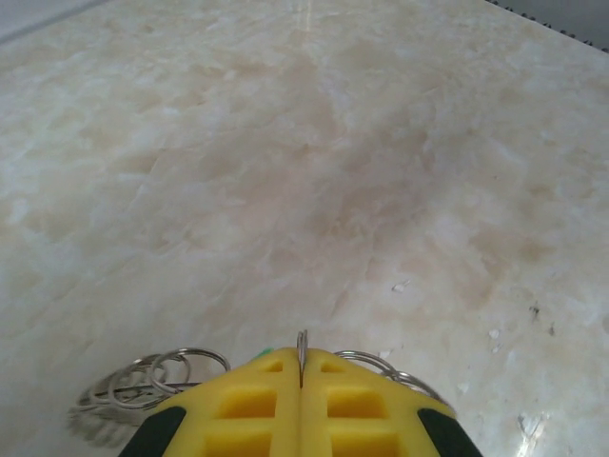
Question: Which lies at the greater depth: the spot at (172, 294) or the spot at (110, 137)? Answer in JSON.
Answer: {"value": "spot at (110, 137)"}

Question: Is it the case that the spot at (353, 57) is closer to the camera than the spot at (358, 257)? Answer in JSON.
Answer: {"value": false}

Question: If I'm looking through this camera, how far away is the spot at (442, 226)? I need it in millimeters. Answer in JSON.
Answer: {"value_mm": 311}

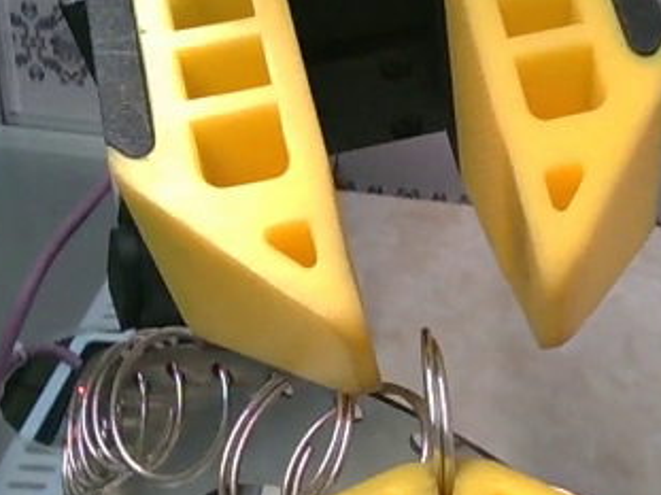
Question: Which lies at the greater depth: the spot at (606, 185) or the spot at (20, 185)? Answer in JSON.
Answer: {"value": "spot at (20, 185)"}

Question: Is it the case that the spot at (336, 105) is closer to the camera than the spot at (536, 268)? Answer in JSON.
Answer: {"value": false}

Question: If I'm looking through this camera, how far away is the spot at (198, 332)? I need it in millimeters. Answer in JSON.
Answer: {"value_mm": 117}

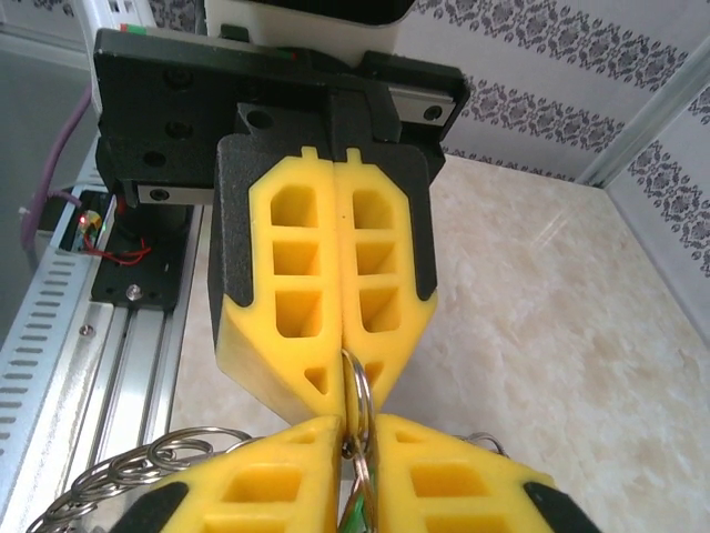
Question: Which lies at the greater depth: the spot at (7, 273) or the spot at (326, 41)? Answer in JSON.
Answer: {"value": "spot at (7, 273)"}

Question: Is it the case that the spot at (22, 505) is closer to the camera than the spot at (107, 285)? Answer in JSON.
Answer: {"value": true}

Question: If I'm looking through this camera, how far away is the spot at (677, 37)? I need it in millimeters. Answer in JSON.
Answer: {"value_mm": 671}

